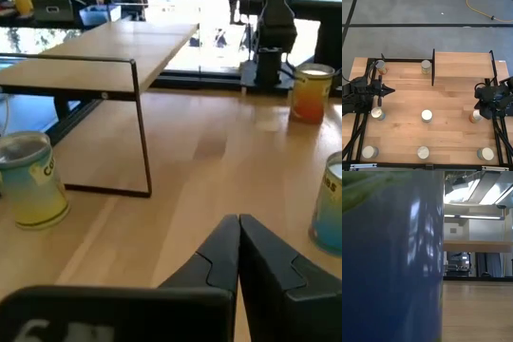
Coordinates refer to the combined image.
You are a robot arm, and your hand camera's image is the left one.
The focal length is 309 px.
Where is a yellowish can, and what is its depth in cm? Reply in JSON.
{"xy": [26, 178], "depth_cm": 32.6}
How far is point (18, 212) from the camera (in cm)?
34.8
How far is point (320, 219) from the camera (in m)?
0.333
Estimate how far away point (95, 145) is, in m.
0.528
